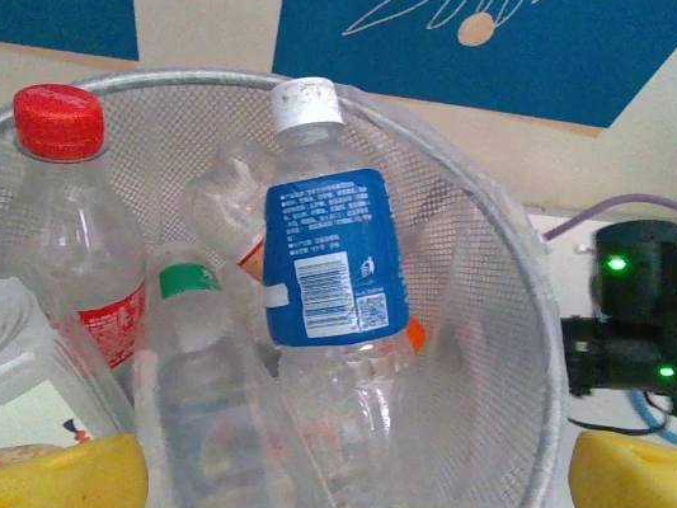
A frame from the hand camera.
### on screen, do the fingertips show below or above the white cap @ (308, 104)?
below

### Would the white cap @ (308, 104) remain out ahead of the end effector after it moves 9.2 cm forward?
yes

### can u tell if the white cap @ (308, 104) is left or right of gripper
left

